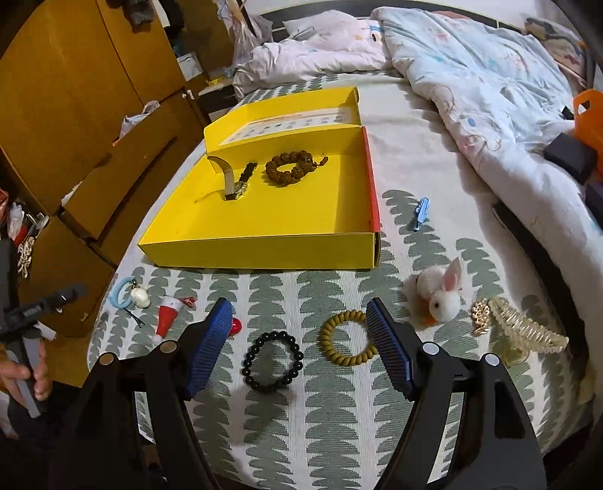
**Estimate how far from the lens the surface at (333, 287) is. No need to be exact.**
9 in.

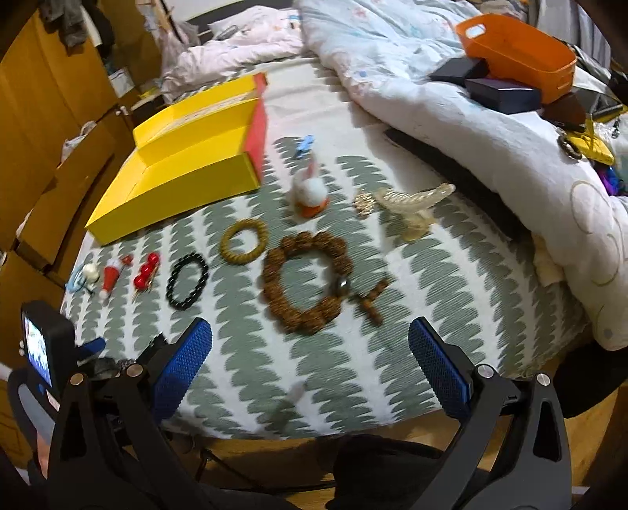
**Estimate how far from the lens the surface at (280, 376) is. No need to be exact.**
8 in.

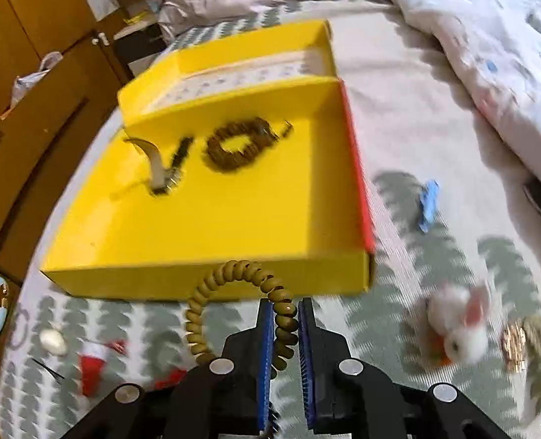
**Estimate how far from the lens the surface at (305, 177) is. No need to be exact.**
12 in.

